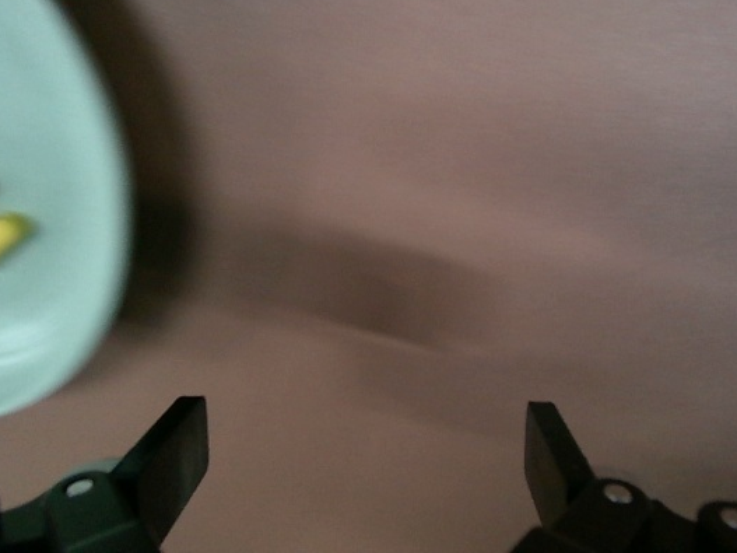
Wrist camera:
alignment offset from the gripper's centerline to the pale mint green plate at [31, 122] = left by 4.5 in / up by 3.7 in
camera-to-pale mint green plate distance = 7.1 in
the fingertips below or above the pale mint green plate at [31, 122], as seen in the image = below
